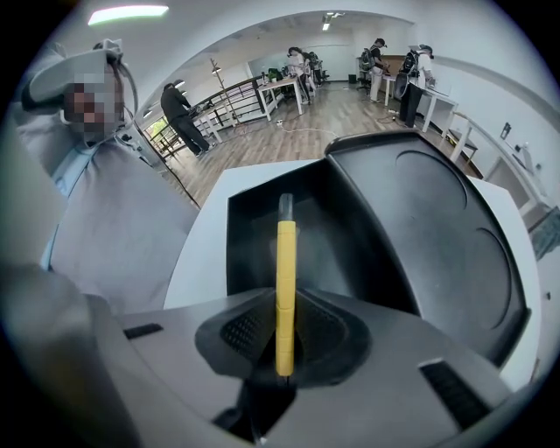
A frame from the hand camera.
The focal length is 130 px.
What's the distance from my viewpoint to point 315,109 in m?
2.20 m
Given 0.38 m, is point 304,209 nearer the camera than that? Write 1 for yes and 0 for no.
1
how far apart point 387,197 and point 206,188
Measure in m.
2.02 m
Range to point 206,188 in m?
1.65 m
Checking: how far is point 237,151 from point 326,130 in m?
1.42 m
